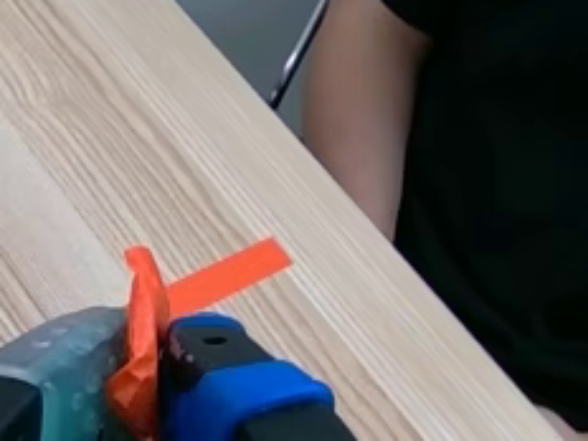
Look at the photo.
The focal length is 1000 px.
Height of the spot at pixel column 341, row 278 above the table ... 0.0 cm
